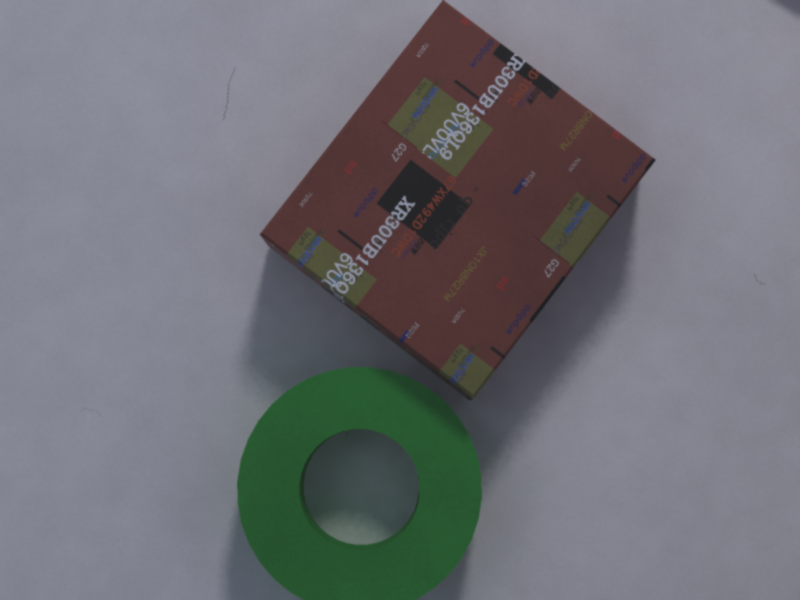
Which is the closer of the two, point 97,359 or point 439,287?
point 439,287

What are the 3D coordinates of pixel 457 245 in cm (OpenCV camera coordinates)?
(1.5, -1.4, 39.3)

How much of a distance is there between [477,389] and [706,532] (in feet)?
0.263

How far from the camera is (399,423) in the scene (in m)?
0.398

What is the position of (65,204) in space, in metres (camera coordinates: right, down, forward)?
(-0.094, -0.027, 0.422)

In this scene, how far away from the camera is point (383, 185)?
39.4 centimetres

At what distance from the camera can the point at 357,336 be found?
16.49 inches

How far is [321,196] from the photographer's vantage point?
0.394 metres

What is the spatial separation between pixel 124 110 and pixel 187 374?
77 millimetres

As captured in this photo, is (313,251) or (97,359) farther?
(97,359)

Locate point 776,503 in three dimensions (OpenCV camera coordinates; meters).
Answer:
(0.104, 0.056, 0.415)

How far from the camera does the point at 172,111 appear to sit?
42.4 centimetres

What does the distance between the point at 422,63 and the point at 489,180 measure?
0.118ft

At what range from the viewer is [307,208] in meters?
0.394

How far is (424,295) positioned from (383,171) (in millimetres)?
35

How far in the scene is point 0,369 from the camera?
41.8 cm

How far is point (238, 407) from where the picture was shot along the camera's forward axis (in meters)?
0.417

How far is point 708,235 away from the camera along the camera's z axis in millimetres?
421

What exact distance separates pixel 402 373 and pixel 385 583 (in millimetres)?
59

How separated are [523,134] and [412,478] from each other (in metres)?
0.100
